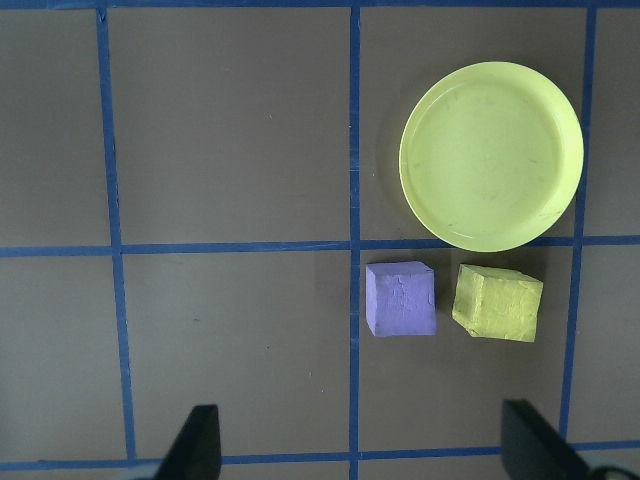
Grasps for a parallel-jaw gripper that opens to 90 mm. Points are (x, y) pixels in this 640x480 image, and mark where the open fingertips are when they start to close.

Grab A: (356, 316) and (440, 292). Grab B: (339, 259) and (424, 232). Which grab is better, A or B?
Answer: A

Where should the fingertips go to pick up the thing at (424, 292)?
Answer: [[359, 297], [437, 295]]

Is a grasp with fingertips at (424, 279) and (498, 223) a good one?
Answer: No

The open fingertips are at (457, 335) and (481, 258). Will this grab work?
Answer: Yes

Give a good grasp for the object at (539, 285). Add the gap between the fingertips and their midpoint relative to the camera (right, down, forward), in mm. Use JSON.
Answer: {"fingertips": [[468, 336], [519, 263]], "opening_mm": 90, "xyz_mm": [172, 62, 468]}

